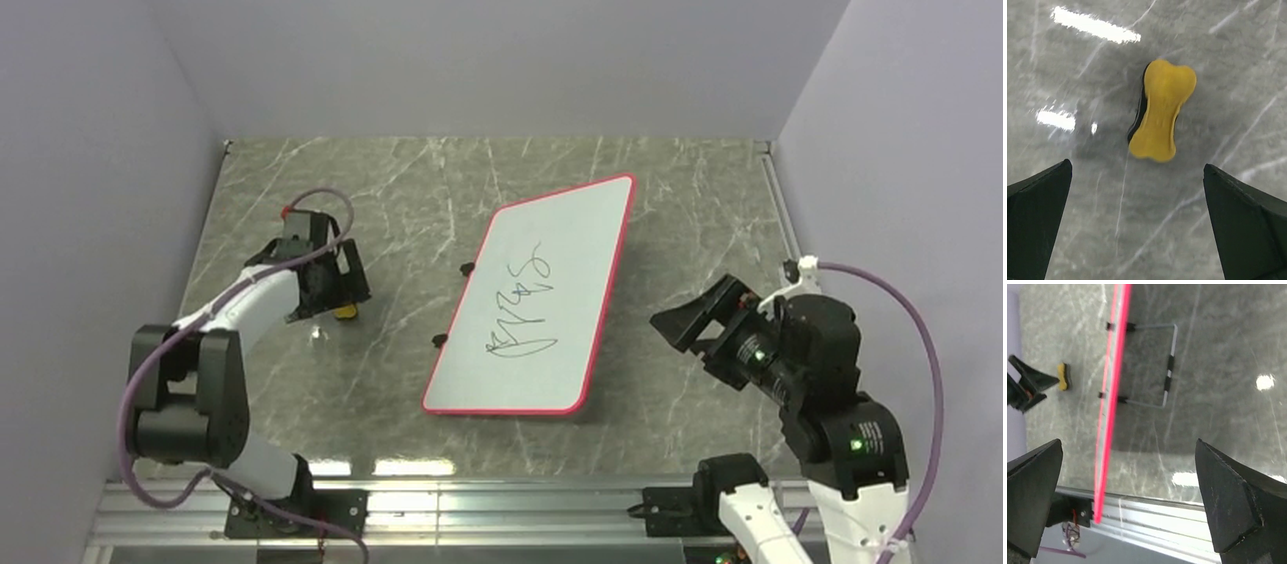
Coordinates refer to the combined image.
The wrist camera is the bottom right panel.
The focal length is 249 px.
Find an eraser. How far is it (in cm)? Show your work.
Position in the image: (1064, 375)
Edge pixels: (1063, 362), (1064, 390)
Size in pixels = √((1064 − 1063)² + (390 − 362)²) = 28 px
Real size ≈ 7.7 cm
Depth = focal length × real size / size in pixels = 249 × 7.7 / 28 = 68.5 cm
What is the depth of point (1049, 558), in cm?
76.6
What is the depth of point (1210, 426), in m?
0.40
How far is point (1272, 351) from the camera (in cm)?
33.3
